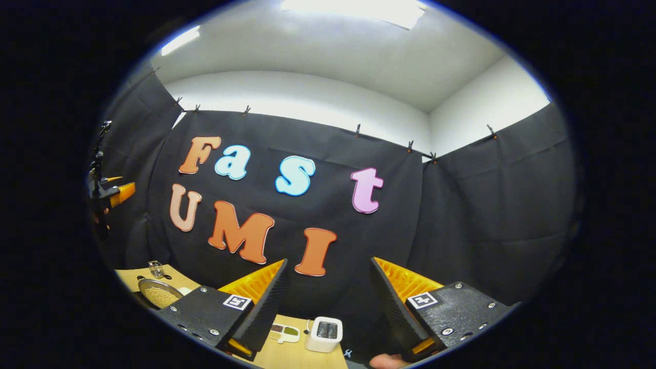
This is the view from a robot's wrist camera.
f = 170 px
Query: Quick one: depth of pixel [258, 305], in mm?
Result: 63 mm
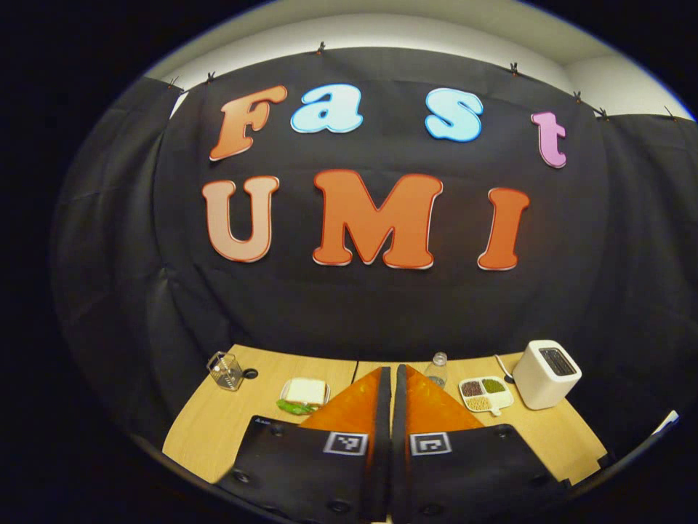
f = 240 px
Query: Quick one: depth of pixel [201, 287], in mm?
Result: 749 mm
